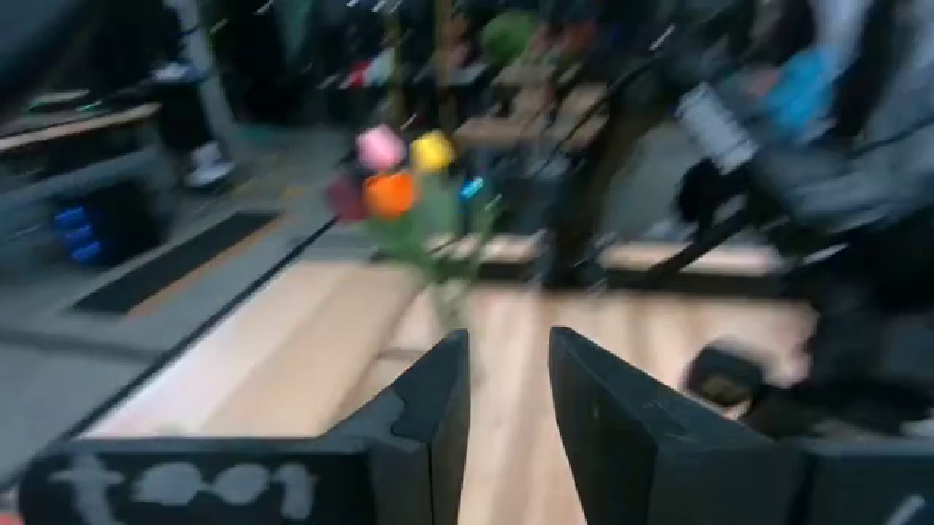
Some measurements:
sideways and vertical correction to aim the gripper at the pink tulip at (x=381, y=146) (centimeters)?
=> Shift it 10.6 centimeters left and 0.4 centimeters up.
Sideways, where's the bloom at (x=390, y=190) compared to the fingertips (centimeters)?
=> For the bloom at (x=390, y=190): 8.3 centimeters left.
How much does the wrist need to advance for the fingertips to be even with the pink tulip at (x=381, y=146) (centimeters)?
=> It's 41.8 centimeters.
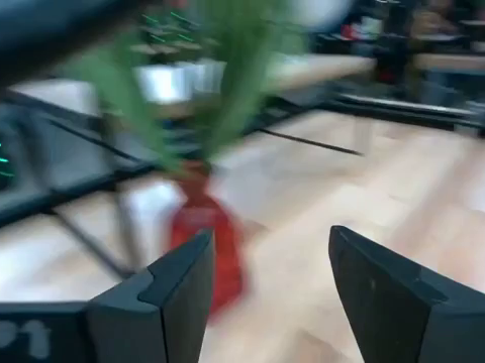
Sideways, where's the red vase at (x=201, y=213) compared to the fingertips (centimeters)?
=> For the red vase at (x=201, y=213): 4.0 centimeters left.
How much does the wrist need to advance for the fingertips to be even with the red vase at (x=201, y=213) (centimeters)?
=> It's 10.5 centimeters.
